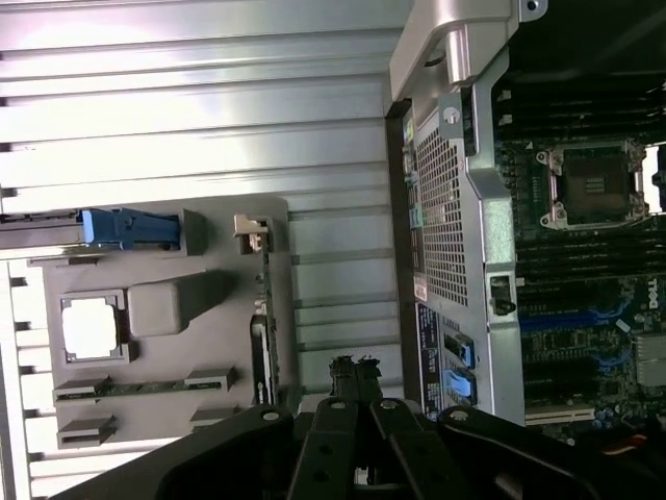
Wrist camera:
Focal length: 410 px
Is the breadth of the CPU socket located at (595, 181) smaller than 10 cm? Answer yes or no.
yes
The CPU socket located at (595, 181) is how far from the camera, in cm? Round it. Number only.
35
